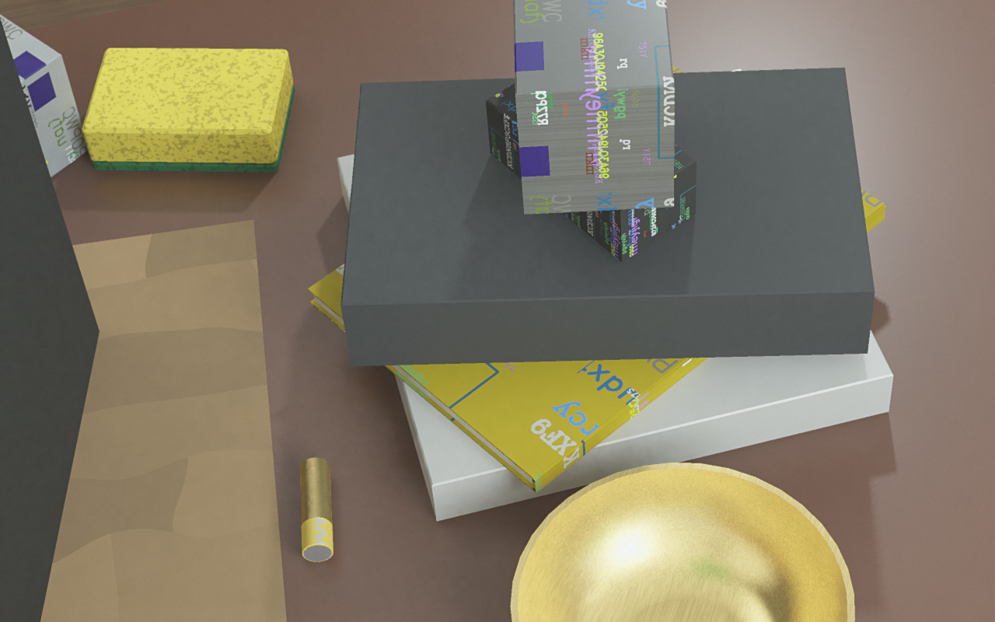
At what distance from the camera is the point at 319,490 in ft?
3.17

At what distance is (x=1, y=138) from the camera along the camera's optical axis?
2.948ft

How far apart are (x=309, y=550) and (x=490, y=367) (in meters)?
0.12

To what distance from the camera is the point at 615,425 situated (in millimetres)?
958

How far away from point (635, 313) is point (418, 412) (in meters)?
0.11

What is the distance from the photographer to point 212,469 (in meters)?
1.00

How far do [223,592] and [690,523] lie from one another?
215mm

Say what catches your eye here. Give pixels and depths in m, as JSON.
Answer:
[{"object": "battery", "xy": [315, 510], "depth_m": 0.959}]

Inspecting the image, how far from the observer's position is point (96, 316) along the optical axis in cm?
106.5

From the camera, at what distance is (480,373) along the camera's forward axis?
974 millimetres

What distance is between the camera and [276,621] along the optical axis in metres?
0.94

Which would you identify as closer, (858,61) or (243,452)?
(243,452)

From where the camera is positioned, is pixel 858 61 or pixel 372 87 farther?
pixel 858 61

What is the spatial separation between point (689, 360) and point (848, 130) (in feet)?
0.45

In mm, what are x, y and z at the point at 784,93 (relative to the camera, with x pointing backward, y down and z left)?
(-1020, -106, -141)

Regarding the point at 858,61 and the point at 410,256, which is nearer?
the point at 410,256

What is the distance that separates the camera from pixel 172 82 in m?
1.13

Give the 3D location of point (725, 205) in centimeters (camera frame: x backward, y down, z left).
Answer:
(-97.3, -4.9, -10.7)
